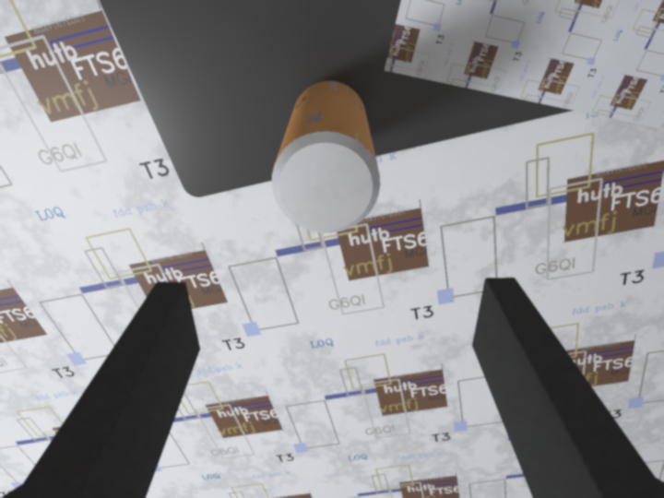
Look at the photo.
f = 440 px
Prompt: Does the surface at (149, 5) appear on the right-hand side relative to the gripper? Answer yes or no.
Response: no

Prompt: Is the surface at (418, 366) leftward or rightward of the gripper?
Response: right

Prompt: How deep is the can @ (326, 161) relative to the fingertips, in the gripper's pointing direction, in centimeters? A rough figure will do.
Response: 10 centimeters

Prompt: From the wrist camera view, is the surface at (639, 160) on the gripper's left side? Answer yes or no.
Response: no

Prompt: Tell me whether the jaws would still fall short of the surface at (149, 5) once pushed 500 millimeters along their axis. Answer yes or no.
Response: no

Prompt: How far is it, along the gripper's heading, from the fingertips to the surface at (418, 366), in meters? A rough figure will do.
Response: 0.24 meters

